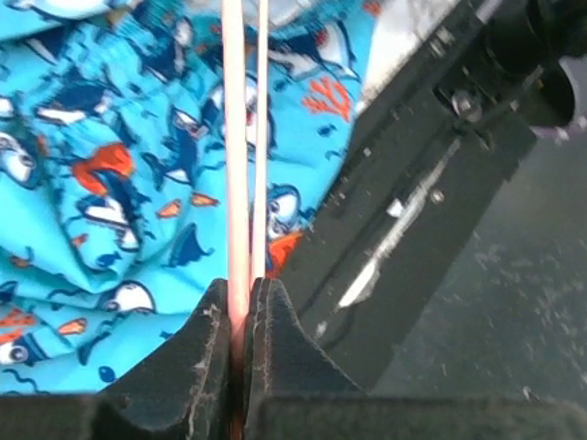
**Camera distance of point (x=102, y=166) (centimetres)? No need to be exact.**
35 centimetres.

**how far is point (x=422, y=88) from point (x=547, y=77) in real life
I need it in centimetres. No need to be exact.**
16 centimetres.

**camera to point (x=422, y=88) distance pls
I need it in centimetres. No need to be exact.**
54 centimetres.

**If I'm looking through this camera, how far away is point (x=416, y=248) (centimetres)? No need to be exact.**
50 centimetres.

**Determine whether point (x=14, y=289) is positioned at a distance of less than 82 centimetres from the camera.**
Yes.

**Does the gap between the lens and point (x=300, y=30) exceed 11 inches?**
Yes.

